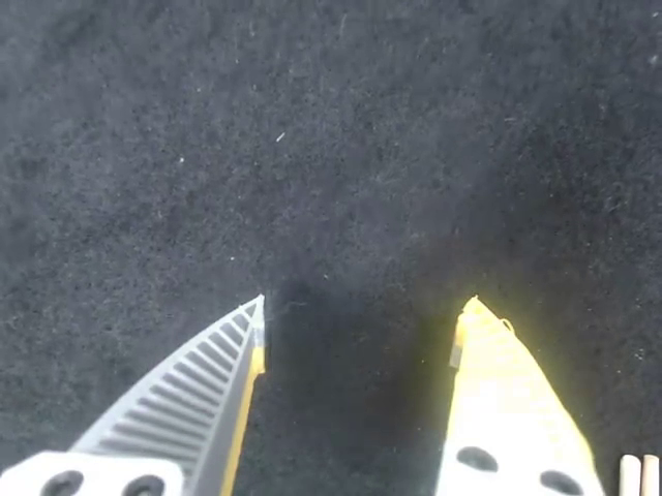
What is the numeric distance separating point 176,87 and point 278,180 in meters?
0.034

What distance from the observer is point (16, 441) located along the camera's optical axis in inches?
5.36

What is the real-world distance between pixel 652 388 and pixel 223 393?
135mm

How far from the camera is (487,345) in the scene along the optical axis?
0.345 ft

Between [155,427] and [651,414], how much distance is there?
0.151m

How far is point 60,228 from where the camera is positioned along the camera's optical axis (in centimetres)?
12.4

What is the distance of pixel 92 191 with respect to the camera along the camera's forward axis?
12.2 centimetres

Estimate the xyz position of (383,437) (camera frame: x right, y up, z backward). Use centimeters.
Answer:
(2.0, -6.0, -14.4)

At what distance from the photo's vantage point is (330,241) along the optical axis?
0.423ft

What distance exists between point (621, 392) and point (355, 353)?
3.33 inches

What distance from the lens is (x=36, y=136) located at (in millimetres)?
118

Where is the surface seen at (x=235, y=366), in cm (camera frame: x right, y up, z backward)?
(-1.7, -2.6, -9.7)

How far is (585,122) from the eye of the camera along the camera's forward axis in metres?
0.125

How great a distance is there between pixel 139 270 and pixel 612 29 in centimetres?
13.8

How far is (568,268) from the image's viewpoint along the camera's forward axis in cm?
13.5

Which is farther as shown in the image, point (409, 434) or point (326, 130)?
point (409, 434)

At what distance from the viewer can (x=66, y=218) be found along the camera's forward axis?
123 millimetres

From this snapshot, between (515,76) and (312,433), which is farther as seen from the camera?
(312,433)

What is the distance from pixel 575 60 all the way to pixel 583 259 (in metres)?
0.054

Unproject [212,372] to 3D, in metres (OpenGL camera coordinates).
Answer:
(-0.021, -0.026, -0.094)
